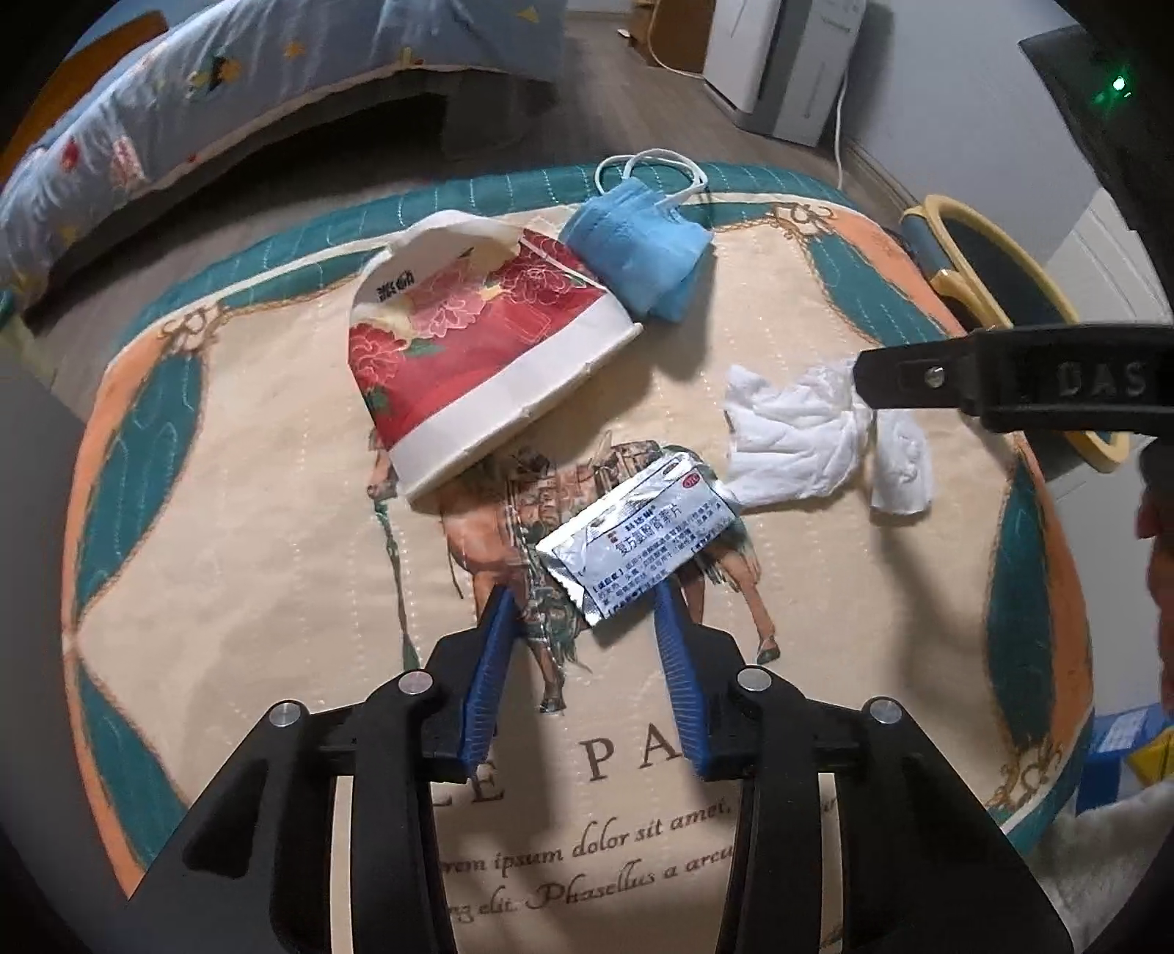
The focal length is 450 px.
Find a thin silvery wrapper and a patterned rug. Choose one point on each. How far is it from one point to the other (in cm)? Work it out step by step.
Thin silvery wrapper: at (613, 551), depth ≈ 12.3 cm
Patterned rug: at (250, 561), depth ≈ 12.2 cm
Offset in the image plane ≈ 12.4 cm
Depth offset = 12.3 − 12.2 = 0.1 cm
Total distance = √(offset in the image plane² + depth offset²) = √(12.4² + 0.1²) = 12.4 cm
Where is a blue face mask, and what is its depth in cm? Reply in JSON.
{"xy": [629, 233], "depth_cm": 13.5}
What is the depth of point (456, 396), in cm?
13.1
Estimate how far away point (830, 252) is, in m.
0.189
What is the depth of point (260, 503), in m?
0.131
